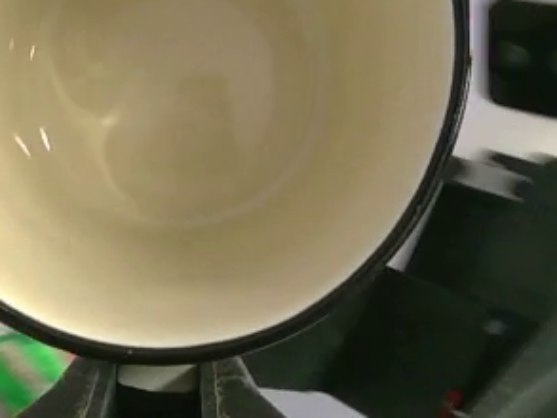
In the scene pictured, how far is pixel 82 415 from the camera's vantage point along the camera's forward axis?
0.308ft

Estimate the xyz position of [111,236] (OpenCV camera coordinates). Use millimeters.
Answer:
(-32, 5, 140)

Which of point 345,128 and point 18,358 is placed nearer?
point 345,128

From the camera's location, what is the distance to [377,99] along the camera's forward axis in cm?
13.3

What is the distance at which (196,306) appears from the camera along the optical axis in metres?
0.126

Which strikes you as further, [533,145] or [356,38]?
[533,145]

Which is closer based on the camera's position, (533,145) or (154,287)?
(154,287)

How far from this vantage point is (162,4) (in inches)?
5.69

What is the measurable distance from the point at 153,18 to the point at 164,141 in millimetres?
24

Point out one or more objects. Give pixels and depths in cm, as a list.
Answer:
- cream mug (154, 54): 14.7 cm

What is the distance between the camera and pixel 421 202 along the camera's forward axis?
0.119 meters

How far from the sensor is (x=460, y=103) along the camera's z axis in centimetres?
11.5

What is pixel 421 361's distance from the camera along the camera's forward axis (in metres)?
0.247

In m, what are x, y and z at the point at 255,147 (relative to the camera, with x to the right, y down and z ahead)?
(-0.005, -0.012, 0.151)

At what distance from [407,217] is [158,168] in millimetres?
54

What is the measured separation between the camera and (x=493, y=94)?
0.883 feet

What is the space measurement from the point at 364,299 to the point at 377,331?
0.039ft
